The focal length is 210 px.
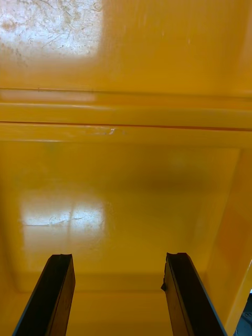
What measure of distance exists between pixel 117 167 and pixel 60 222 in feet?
0.361

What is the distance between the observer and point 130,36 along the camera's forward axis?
196 mm

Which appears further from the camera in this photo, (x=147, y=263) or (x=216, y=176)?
(x=147, y=263)

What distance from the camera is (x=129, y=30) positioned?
0.636 feet

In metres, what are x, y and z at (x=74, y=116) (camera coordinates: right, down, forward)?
(-0.036, -0.036, 0.161)

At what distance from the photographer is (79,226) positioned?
27.8cm

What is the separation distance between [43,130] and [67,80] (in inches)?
2.91

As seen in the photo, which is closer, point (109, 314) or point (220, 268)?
point (220, 268)

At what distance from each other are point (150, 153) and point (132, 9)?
0.469ft

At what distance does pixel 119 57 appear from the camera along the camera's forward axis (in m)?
0.203

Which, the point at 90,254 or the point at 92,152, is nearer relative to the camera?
the point at 92,152

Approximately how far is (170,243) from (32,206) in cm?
19.7

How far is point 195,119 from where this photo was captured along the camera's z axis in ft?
0.539

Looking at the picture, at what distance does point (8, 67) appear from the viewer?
0.662 feet

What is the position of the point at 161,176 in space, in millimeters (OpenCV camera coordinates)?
(50, 16, 254)

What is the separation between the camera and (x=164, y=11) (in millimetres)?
189

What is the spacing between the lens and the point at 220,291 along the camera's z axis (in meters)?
0.286
